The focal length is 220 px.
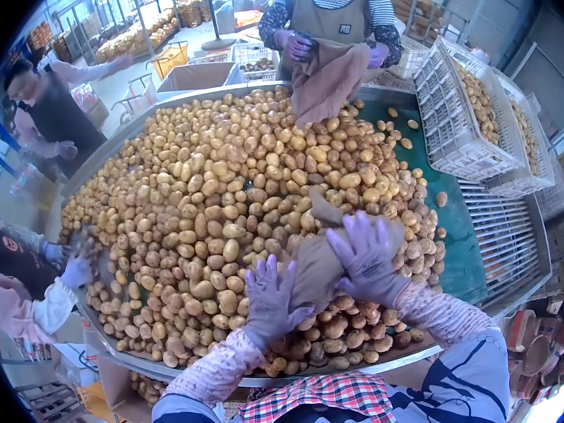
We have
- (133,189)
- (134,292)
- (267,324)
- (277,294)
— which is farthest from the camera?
(133,189)

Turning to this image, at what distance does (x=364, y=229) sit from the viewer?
0.36 meters

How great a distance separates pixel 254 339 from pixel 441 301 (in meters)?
0.32

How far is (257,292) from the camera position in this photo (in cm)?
39.8

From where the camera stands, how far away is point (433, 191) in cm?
63.8

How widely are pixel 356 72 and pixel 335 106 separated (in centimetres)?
11.9

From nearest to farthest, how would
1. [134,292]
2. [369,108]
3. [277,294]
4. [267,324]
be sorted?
1. [267,324]
2. [277,294]
3. [134,292]
4. [369,108]

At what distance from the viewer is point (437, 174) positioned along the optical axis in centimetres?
66.3

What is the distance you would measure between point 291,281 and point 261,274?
0.06 m

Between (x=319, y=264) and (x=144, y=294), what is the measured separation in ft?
1.71

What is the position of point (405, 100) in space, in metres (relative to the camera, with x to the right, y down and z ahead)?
(0.535, -0.496, 0.751)

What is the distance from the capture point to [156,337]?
1.462 ft

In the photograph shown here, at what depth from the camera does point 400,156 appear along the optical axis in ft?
2.35

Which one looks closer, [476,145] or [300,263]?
[300,263]

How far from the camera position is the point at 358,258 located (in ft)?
1.12

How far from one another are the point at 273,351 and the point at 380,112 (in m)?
0.93

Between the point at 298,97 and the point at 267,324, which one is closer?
the point at 267,324

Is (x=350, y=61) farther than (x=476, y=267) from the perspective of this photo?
No

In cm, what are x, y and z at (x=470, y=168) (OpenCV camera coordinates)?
(70.6, -16.9, 57.6)

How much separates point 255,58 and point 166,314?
5.980ft

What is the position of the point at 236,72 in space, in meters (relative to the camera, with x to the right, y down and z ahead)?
(-0.239, -0.688, 0.899)

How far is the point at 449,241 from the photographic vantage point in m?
0.56

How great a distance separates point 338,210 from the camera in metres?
0.41
